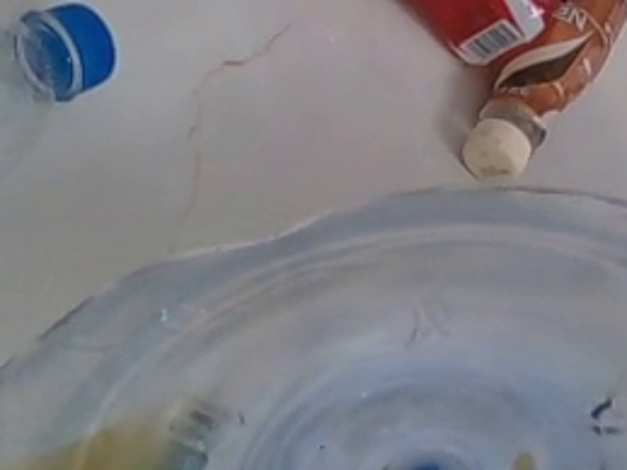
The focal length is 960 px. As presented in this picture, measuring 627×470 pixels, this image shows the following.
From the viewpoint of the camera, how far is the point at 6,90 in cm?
33.8

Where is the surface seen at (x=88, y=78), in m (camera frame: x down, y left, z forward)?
(-0.052, 0.074, 0.326)

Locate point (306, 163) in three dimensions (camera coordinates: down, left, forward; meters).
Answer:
(-0.031, 0.003, 0.420)

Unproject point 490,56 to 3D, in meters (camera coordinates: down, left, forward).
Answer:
(-0.094, -0.094, 0.495)

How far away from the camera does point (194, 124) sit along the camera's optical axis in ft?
1.28

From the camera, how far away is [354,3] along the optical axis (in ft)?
1.55

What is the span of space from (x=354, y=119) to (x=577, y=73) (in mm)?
133

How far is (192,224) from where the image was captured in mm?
375

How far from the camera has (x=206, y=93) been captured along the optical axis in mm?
398

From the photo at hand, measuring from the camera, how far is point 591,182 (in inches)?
21.73

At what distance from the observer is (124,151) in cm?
36.7

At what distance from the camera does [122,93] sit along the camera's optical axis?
1.228ft

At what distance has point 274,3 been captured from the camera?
43.9cm
